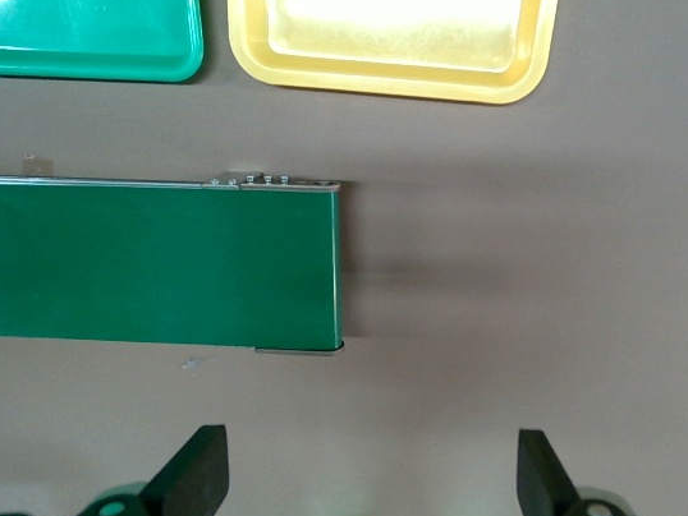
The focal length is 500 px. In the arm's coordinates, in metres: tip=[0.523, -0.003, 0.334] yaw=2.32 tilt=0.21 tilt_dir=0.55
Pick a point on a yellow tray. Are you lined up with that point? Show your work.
Yellow tray: pixel (445, 26)
Going straight down, the gripper lands at: (409, 212)
Error right in the picture ≈ 0.033 m
Error up in the picture ≈ 0.166 m
Picture right, in the arm's axes = (cos(yaw), sin(yaw)) = (cos(2.32), sin(2.32)) = (-0.681, 0.732)
Picture up, in the arm's axes = (-sin(yaw), cos(yaw)) = (-0.732, -0.681)
Move = error right × picture right + error up × picture up = 0.033 × (-0.681, 0.732) + 0.166 × (-0.732, -0.681) = (-0.144, -0.089) m
New position = tip + move = (0.523, -0.003) + (-0.144, -0.089) = (0.379, -0.092) m
Length of the move = √((-0.144)² + (-0.089)²) = 0.169 m
Lined up (within 0.02 m)? 0.169 ≥ 0.02, so no
